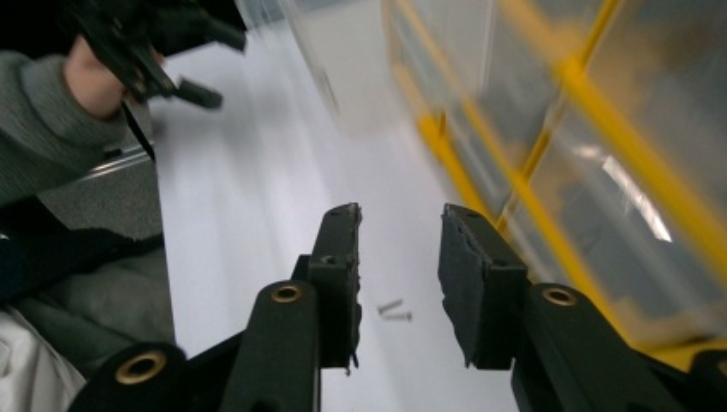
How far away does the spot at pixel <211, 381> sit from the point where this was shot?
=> about 6.3 centimeters
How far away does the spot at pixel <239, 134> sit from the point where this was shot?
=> about 46.1 centimeters
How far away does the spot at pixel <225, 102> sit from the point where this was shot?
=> about 48.9 centimeters
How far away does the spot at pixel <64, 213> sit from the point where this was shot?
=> about 119.3 centimeters
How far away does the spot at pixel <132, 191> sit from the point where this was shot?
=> about 121.6 centimeters
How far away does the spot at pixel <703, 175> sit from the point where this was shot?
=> about 13.3 centimeters
